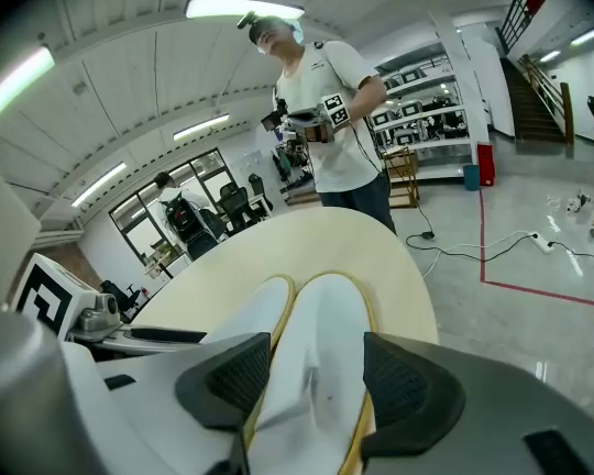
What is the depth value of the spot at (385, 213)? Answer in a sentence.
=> The spot at (385, 213) has a depth from the camera of 78.8 cm.
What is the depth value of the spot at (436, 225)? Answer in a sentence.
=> The spot at (436, 225) has a depth from the camera of 124.5 cm.
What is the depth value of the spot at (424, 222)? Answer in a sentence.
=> The spot at (424, 222) has a depth from the camera of 137.1 cm.
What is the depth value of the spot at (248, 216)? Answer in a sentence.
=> The spot at (248, 216) has a depth from the camera of 273.0 cm.
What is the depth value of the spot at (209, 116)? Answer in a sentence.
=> The spot at (209, 116) has a depth from the camera of 316.5 cm.
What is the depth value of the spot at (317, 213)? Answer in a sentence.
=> The spot at (317, 213) has a depth from the camera of 51.2 cm.
